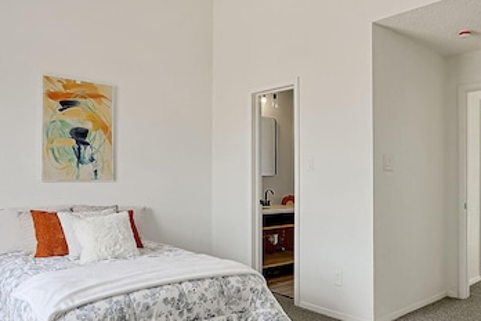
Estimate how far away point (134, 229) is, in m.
4.020
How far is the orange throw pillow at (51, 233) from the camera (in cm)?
357.6
